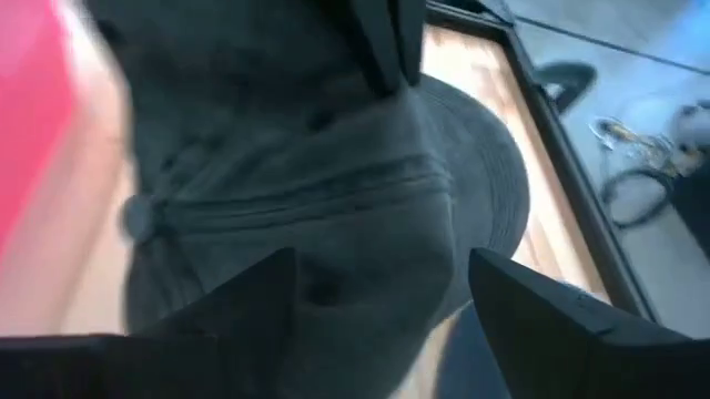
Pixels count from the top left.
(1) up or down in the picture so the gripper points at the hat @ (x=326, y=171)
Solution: Up.
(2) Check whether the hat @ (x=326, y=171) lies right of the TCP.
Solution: No.
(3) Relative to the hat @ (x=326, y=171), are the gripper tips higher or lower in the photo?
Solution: Lower.
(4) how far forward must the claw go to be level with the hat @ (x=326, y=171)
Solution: 0.9 centimeters.
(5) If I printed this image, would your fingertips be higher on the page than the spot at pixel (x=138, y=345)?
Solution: Yes.
